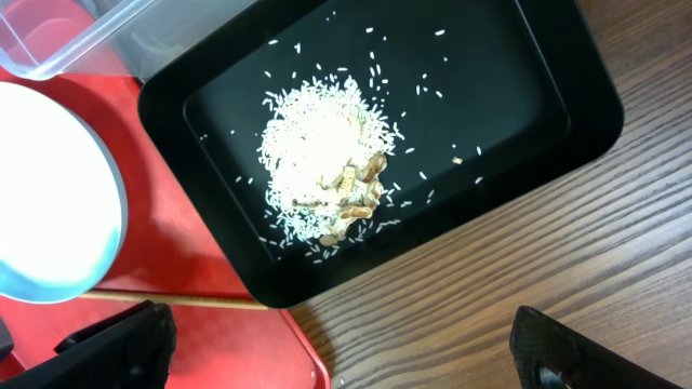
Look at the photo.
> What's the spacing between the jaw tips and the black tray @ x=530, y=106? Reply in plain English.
Straight-line range from the fingertips to the black tray: 8.7 inches.
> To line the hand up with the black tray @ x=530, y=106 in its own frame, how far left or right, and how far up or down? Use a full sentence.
The alignment correction needed for the black tray @ x=530, y=106 in the gripper frame is 5.1 inches right and 1.0 inches up.
